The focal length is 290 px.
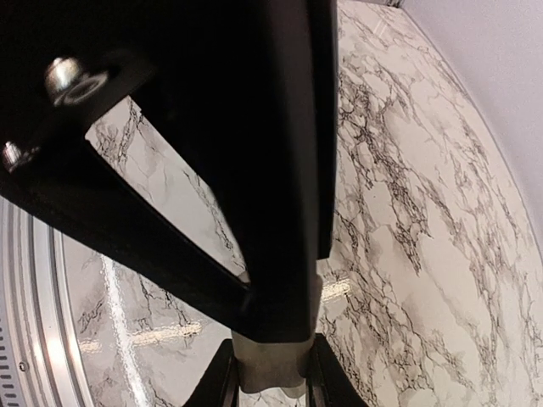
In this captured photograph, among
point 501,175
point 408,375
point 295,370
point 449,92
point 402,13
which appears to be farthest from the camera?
point 402,13

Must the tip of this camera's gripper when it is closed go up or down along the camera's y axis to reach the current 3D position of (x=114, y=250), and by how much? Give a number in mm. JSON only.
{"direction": "up", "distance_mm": 42}

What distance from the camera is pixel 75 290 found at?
0.243 m

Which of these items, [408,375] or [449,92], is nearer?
[408,375]

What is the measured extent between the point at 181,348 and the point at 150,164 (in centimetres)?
19.6

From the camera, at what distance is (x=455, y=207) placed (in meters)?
0.361

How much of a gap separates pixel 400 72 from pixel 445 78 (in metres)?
0.126

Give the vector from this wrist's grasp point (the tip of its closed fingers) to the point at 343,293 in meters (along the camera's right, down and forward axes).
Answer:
(0.080, 0.046, 0.197)

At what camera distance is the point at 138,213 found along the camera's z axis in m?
0.051

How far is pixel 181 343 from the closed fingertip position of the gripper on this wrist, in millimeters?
192

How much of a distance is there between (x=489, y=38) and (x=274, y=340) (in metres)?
0.674

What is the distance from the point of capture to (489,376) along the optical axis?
0.902 ft

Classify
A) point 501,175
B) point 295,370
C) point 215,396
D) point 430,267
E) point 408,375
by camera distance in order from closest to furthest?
point 215,396 → point 295,370 → point 408,375 → point 430,267 → point 501,175

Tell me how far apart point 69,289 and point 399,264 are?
36.3 cm

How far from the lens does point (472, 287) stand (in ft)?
1.049

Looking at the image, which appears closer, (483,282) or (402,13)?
(483,282)

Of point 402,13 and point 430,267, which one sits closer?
point 430,267

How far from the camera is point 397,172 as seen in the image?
361 mm

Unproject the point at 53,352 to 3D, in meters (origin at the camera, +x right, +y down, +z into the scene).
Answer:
(-0.213, 0.152, 0.214)

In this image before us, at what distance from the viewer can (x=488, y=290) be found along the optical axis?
323 millimetres

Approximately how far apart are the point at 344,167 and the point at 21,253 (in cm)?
39.2

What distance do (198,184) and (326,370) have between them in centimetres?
26.1

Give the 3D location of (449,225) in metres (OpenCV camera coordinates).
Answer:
(0.254, 0.034, 0.347)

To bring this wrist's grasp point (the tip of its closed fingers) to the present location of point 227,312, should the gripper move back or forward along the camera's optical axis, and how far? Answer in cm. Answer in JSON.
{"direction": "back", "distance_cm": 3.5}

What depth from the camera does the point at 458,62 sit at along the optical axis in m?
0.500

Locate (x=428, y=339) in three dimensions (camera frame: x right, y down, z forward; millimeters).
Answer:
(196, 165, 285)

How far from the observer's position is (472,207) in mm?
368
